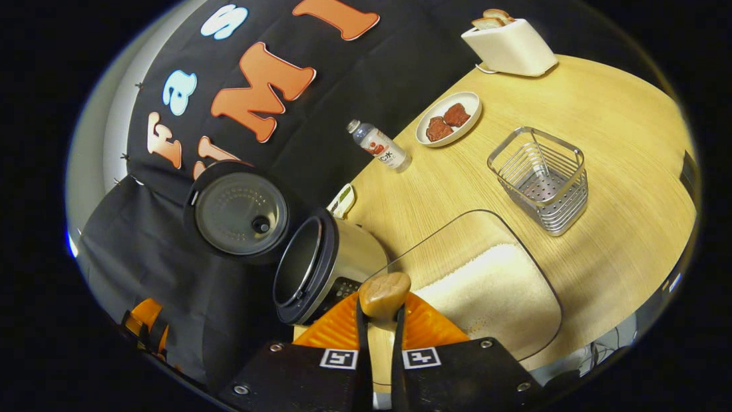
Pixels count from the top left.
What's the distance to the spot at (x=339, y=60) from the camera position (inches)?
roughly 20.4 in
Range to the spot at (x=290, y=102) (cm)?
roughly 60.7 cm
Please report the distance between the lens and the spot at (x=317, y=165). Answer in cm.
roughly 77.7 cm
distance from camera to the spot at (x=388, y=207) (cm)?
roughly 51.7 cm
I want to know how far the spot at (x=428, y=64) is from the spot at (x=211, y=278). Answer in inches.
roughly 56.1 in
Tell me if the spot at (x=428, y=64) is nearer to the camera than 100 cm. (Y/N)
Y
